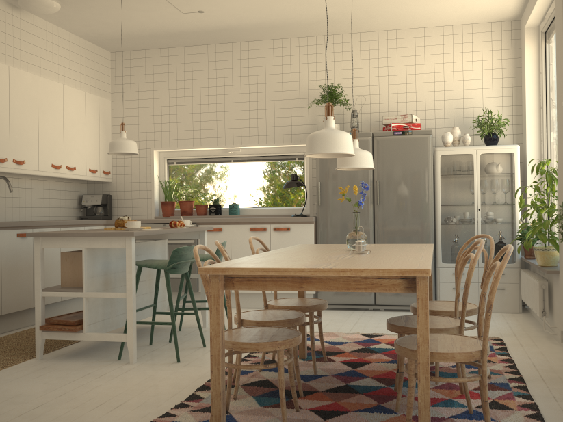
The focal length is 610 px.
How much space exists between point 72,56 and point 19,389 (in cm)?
407

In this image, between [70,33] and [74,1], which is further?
[70,33]

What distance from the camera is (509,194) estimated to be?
5.65 m

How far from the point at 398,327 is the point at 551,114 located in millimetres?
3516

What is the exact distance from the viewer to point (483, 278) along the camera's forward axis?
3.41 metres

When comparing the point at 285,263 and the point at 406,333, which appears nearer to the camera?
the point at 285,263

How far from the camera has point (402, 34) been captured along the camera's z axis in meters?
6.35

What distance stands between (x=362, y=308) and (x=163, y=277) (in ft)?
6.50

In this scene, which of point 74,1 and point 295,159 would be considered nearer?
point 74,1

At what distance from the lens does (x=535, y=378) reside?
3.44 m

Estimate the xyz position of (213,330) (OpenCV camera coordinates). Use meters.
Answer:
(-0.27, 0.48, 2.45)

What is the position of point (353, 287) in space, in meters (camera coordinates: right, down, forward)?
(0.28, 0.30, 2.37)

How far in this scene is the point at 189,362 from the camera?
13.2 ft

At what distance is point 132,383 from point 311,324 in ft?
3.57

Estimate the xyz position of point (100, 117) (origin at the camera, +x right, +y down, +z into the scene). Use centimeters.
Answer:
(-205, -106, 697)

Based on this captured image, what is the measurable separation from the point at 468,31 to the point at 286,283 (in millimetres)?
4719

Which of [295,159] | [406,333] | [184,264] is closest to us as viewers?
[406,333]

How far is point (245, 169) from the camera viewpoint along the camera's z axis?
6.98m

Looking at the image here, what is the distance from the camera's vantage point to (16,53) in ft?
18.4

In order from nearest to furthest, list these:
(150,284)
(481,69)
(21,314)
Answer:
(150,284), (21,314), (481,69)

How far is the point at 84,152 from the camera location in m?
6.64

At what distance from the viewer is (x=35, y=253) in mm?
4160

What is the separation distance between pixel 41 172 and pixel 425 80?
396 centimetres
